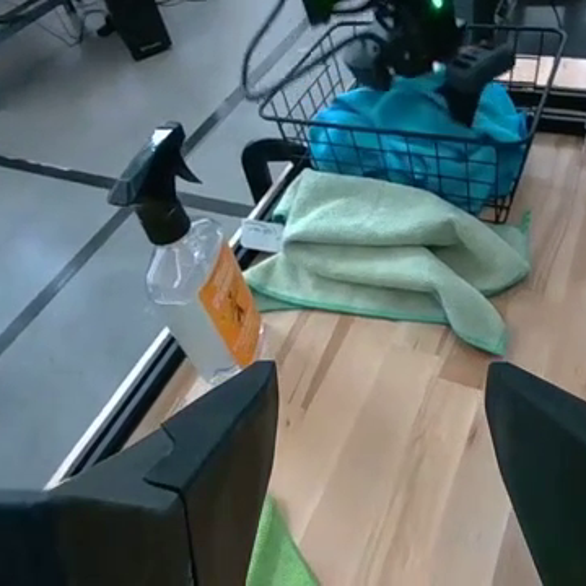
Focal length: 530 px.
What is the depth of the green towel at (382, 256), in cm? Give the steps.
True span ~ 23.0 cm
Endpoints: (284, 238), (516, 282)
Span in pixels = sqrt((516 - 284)**2 + (282 - 238)**2) = 236 px
Distance = focal length * true span / span in pixels = 530 * 23.0 / 236 = 51.7 cm
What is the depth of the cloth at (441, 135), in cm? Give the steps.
True span ~ 21.1 cm
Endpoints: (330, 104), (521, 158)
Span in pixels = sqrt((521 - 330)**2 + (158 - 104)**2) = 198 px
Distance = focal length * true span / span in pixels = 530 * 21.1 / 198 = 56.5 cm
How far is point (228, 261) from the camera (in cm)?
43.4
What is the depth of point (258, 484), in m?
0.09
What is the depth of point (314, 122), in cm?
55.6
